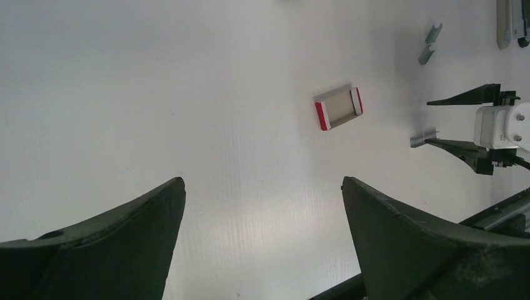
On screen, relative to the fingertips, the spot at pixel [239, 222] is lower.
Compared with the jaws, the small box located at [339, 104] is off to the right.
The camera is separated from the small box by 14.2 in.
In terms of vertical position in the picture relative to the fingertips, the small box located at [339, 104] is further up.
